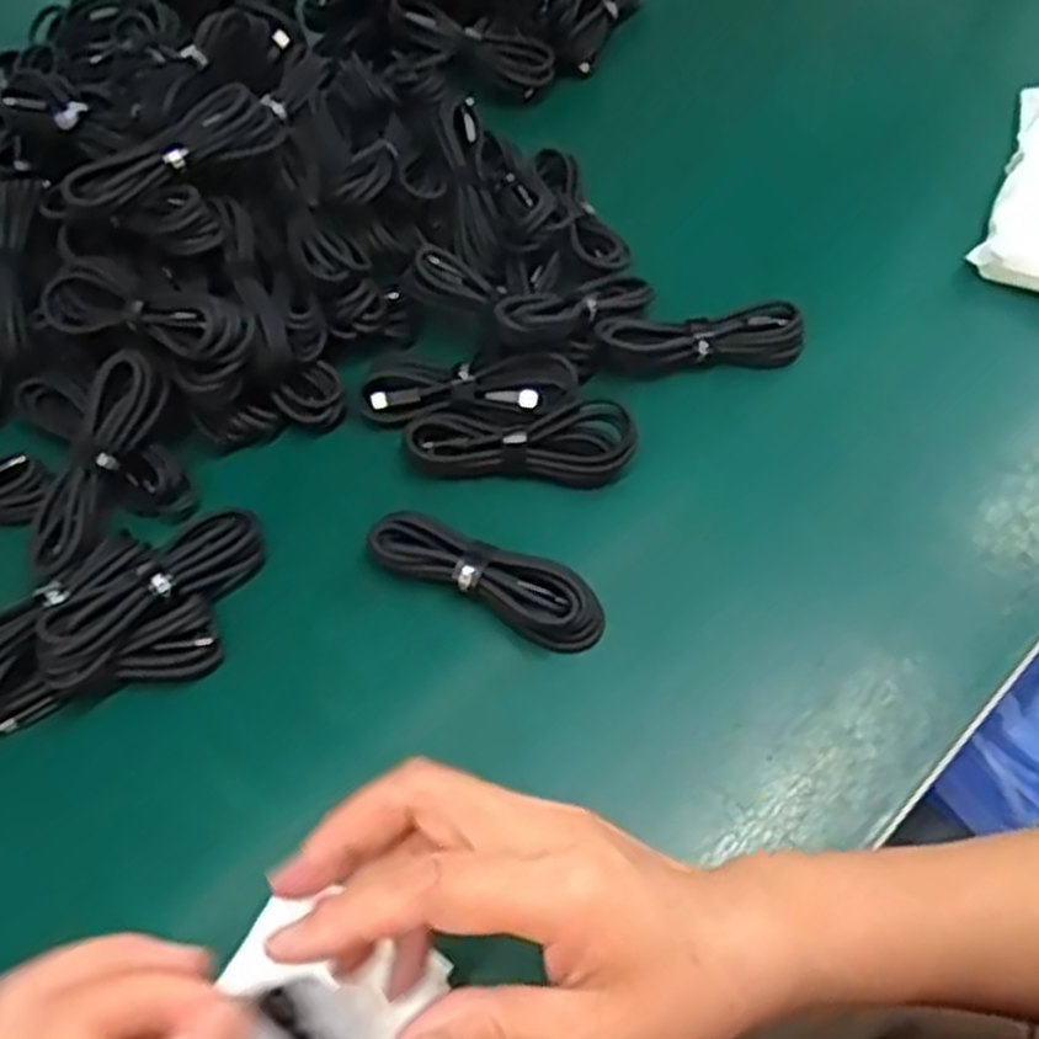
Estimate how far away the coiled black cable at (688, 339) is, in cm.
52.3
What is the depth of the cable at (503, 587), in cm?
45.4
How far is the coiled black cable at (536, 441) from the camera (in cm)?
48.6
